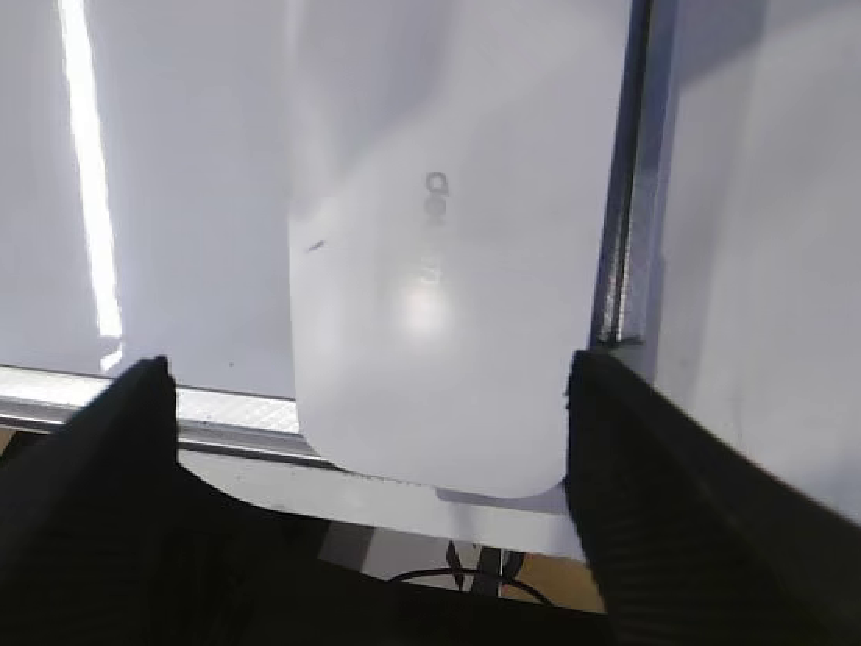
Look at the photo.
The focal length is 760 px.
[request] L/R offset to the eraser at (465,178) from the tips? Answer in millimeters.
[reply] right: 19 millimeters
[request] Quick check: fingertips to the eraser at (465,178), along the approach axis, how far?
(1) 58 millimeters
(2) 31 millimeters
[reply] 2
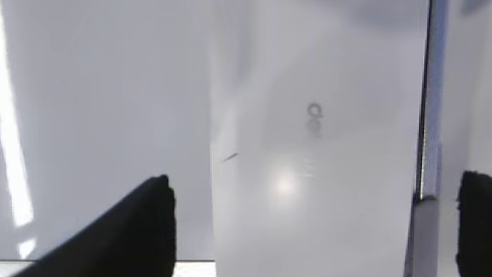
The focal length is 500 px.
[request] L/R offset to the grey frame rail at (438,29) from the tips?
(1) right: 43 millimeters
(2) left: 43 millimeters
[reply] 1
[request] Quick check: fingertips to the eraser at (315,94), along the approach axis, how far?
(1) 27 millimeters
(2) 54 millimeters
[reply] 1
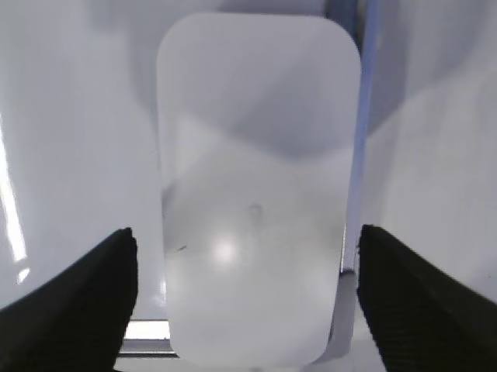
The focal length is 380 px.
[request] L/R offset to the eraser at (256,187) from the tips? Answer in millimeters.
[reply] right: 3 millimeters
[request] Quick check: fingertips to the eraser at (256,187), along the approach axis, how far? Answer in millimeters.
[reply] 7 millimeters
